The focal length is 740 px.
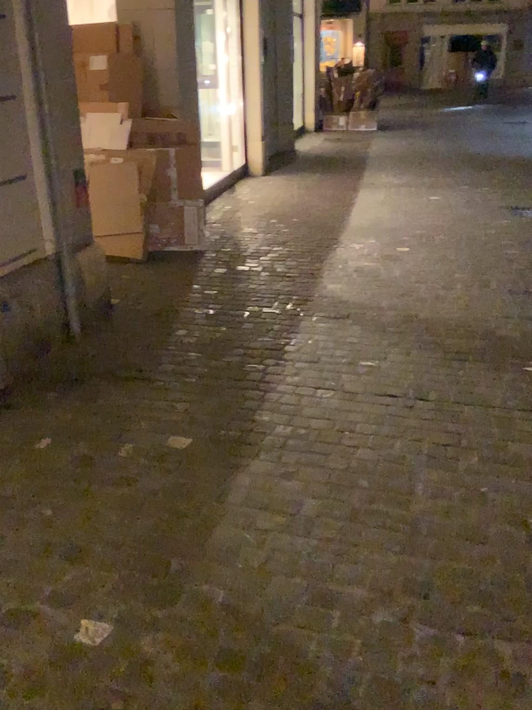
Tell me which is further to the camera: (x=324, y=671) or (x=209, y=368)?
(x=209, y=368)

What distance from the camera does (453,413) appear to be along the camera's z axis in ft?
10.2

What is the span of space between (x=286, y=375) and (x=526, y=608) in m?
1.70

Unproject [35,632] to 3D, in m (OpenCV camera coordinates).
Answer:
(-0.59, 0.71, 1.93)

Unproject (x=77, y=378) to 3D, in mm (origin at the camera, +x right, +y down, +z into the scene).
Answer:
(-881, 110, 3467)

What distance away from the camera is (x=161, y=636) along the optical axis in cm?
192

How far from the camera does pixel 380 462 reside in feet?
8.97

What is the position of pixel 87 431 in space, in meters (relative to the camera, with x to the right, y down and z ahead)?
(-0.72, 0.30, 2.99)

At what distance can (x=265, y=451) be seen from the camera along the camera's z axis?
2819 mm

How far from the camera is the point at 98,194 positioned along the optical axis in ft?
14.4

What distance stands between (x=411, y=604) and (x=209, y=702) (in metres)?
0.62

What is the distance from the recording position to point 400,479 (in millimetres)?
2623

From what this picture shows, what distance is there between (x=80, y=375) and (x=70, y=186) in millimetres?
1118

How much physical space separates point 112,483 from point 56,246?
1622mm

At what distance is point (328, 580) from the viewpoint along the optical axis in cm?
213

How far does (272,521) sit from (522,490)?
34.9 inches

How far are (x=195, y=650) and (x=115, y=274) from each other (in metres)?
3.29

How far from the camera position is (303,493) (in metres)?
2.55

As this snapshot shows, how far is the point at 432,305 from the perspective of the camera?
447cm
